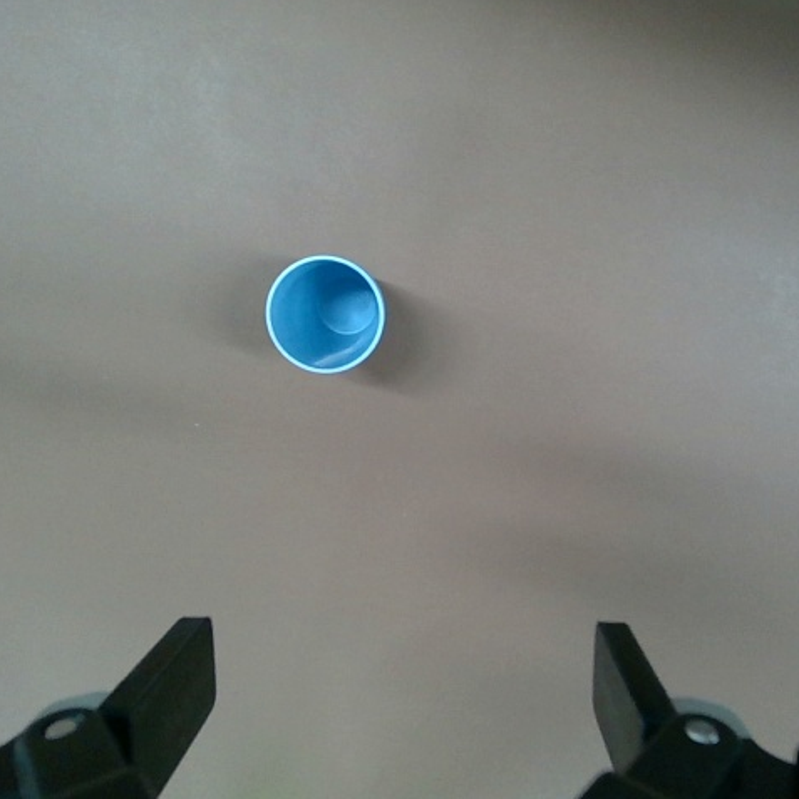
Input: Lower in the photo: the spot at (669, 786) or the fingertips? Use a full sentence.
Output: The spot at (669, 786) is lower in the photo.
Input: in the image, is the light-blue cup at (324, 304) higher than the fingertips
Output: Yes.
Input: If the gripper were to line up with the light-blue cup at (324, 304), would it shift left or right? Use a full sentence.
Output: Compared with the jaws, the light-blue cup at (324, 304) is off to the left.
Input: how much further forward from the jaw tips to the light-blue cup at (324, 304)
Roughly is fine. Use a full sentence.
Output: Ignoring sideways offset, the light-blue cup at (324, 304) is ahead of the fingertips along the gripper's axis by 15 in.
